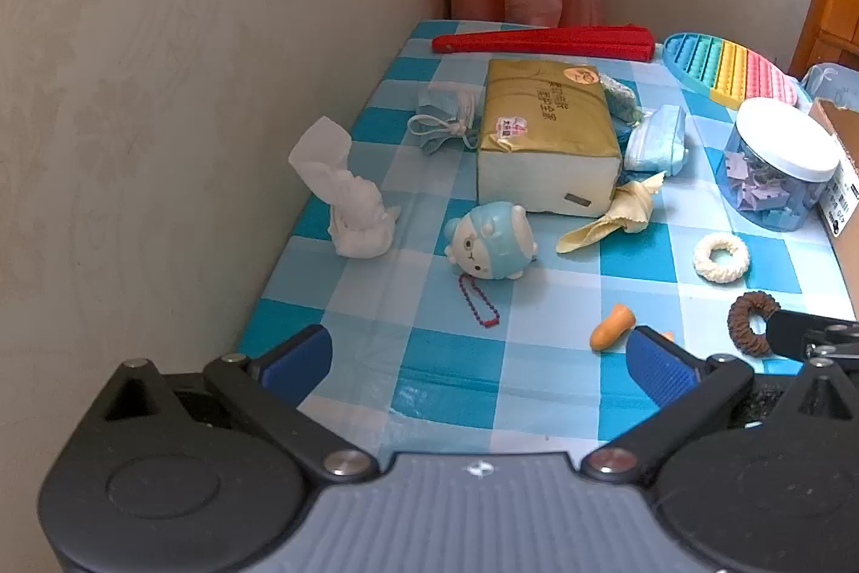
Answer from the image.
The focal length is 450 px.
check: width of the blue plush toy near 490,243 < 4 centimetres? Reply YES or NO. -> NO.
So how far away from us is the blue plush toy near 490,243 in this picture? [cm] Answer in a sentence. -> That's 26 centimetres.
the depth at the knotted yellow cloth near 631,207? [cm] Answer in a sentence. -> Its depth is about 30 centimetres.
